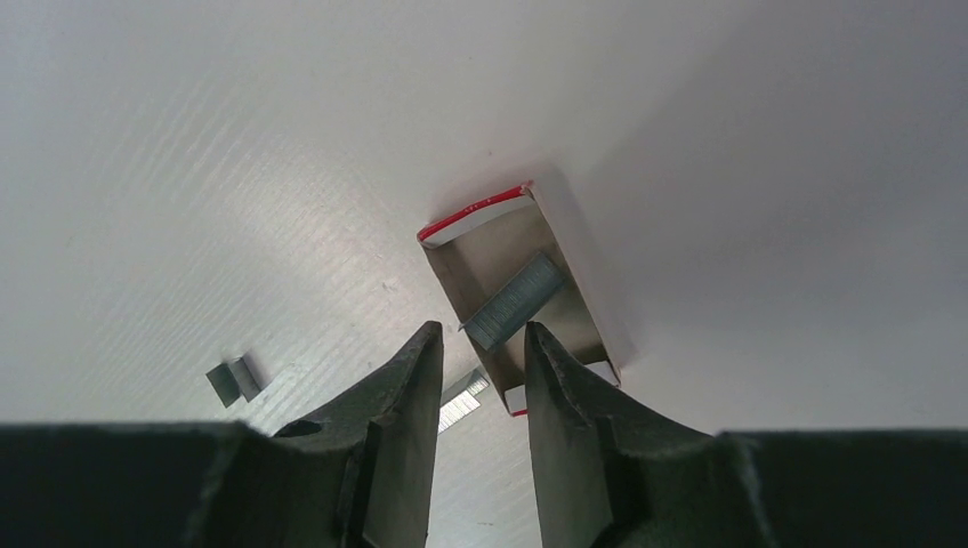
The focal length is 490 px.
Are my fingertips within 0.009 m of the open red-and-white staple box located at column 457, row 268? no
